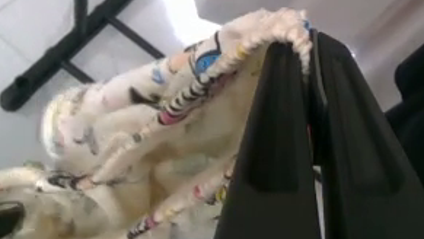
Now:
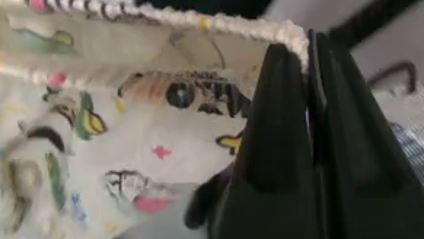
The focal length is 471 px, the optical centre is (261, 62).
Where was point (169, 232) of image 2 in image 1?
out of view
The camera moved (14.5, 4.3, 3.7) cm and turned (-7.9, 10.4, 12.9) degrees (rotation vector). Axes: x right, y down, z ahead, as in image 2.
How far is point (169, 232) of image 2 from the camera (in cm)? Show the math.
In image 1: out of view, so can't triangulate
Estimated depth ≈ 92.2 cm
